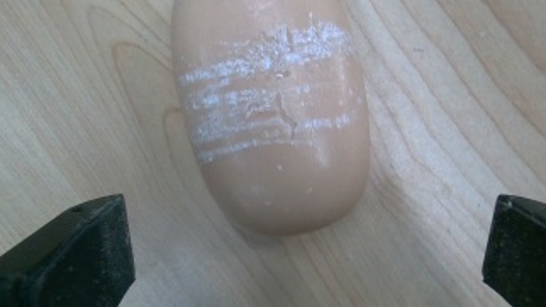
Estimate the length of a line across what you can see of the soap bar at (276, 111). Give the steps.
True span ~ 5.6 cm
Edges: (185, 117), (367, 106)
Apparent span = sqrt((367 - 185)**2 + (117 - 106)**2) = 182 px
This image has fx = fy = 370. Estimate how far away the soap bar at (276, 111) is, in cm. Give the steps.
Depth = focal length * true span / apparent span = 370 * 5.6 / 182 = 11.4 cm
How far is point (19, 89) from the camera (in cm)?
13.4
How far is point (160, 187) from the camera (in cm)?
13.7
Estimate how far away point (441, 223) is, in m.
0.136
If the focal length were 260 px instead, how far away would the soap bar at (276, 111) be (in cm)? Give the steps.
Depth = focal length * true span / apparent span = 260 * 5.6 / 182 = 8.0 cm
